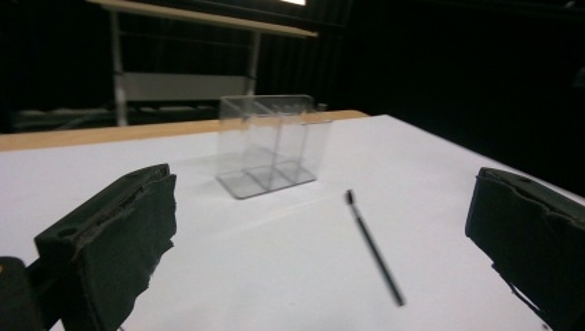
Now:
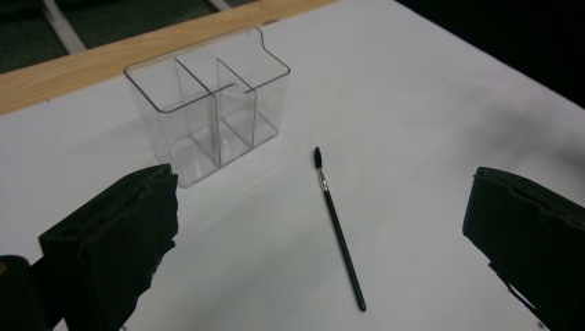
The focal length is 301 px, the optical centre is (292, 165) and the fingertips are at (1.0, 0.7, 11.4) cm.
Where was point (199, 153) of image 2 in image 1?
[252, 181]
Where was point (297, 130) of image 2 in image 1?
[332, 181]
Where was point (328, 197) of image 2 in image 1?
[361, 222]
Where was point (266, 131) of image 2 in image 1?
[308, 176]
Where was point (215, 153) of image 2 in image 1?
[265, 182]
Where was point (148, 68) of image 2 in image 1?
[235, 97]
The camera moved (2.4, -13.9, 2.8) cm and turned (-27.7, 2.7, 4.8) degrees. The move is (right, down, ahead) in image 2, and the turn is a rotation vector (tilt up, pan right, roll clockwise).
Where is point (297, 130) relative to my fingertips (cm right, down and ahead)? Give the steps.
In image 1: (332, 181)
Lens distortion: small
With the camera's turn undone = (332, 181) rotated by (27.7, -2.7, -4.8) degrees = (315, 24)
Disparity in y = 24 - 130 = -106 px
Pixels from centre = 24 - 165 = -141 px
Depth = (focal length * move down - pixels from centre * move ahead) / disparity = (301 * (-13.9) - (-141) * 2.8) / (-106) = (-4183.9 - (-394.8)) / (-106) = -3789.1 / (-106) = 35.7 cm
Right of the camera = (x - centre x) * depth / focal length = (297 - 292) * 35.7 / 301 = 0.6 cm
Down from the camera = (y - centre y) * depth / focal length = (130 - 165) * 35.7 / 301 = -4.2 cm
Offset = (right, down, depth) - fingertips = (0.6, -4.2, 35.7) - (1.0, 0.7, 11.4) = (-0.4, -4.9, 24.3) cm
Would the fingertips close on that exact spot? no
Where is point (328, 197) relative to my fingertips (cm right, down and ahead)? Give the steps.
In image 1: (361, 222)
Lens distortion: small
With the camera's turn undone = (361, 222) rotated by (27.7, -2.7, -4.8) degrees = (346, 68)
Disparity in y = 68 - 197 = -129 px
Pixels from centre = 68 - 165 = -97 px
Depth = (focal length * move down - pixels from centre * move ahead) / disparity = (301 * (-13.9) - (-97) * 2.8) / (-129) = (-4183.9 - (-271.6)) / (-129) = -3912.3 / (-129) = 30.3 cm
Right of the camera = (x - centre x) * depth / focal length = (328 - 292) * 30.3 / 301 = 3.6 cm
Down from the camera = (y - centre y) * depth / focal length = (197 - 165) * 30.3 / 301 = 3.2 cm
Offset = (right, down, depth) - fingertips = (3.6, 3.2, 30.3) - (1.0, 0.7, 11.4) = (2.6, 2.5, 18.9) cm
Would the fingertips close on that exact spot? no
